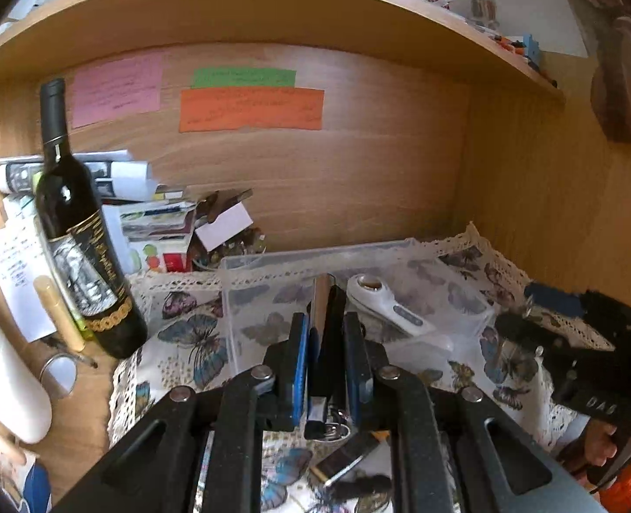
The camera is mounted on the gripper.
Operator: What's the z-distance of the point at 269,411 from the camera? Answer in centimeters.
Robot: 6.6 centimeters
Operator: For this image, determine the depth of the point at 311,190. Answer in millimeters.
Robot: 417 millimeters
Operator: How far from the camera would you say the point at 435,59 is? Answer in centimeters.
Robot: 26.4 centimeters
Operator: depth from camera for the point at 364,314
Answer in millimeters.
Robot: 322 millimeters
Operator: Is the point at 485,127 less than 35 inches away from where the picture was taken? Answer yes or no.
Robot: Yes
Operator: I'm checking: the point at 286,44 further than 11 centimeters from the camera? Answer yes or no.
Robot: Yes
